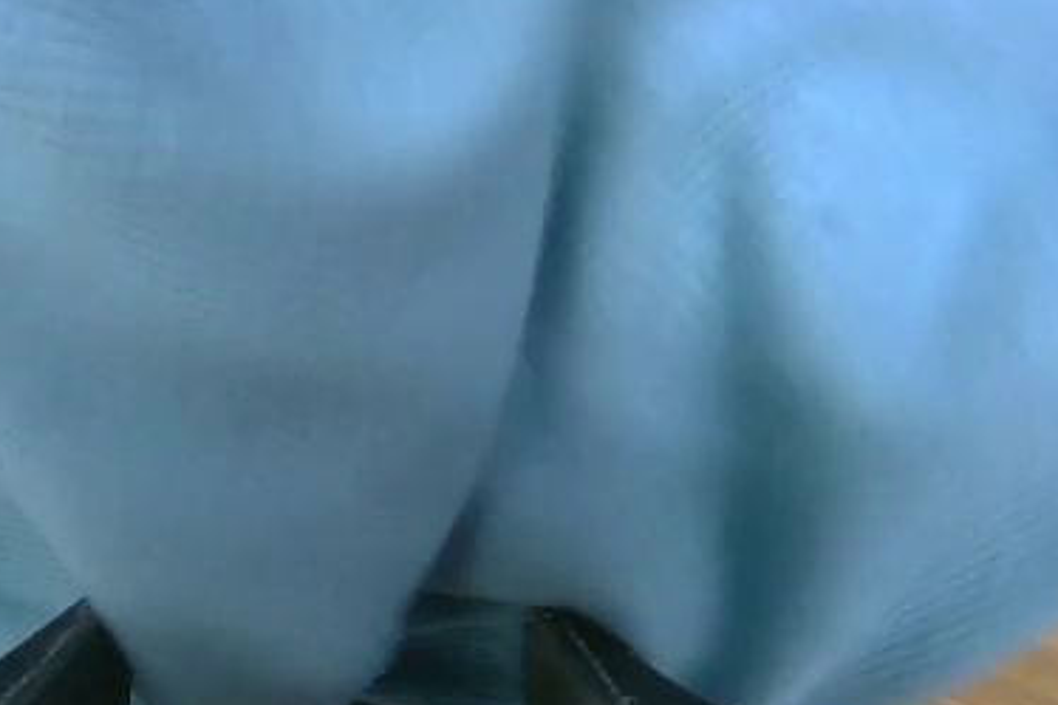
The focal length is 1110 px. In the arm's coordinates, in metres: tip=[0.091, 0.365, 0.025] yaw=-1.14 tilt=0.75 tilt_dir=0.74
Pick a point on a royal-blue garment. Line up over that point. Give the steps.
Royal-blue garment: at (321, 230)
Spot straight below the gripper: (324, 623)
Offset right in the image ≈ 0.011 m
Offset up in the image ≈ 0.050 m
Image right, in the arm's axes = (cos(yaw), sin(yaw)) = (cos(-1.14), sin(-1.14)) = (0.418, -0.909)
Image up, in the arm's axes = (-sin(yaw), cos(yaw)) = (0.909, 0.418)
Move = offset right × image right + offset up × image up = 0.011 × (0.418, -0.909) + 0.050 × (0.909, 0.418) = (0.050, 0.011) m
Target = tip + move = (0.091, 0.365) + (0.050, 0.011) = (0.141, 0.376) m
Distance to move = √(0.050² + 0.011²) = 0.051 m
Lined up before the move (within 0.02 m)? 0.051 ≥ 0.02, so no
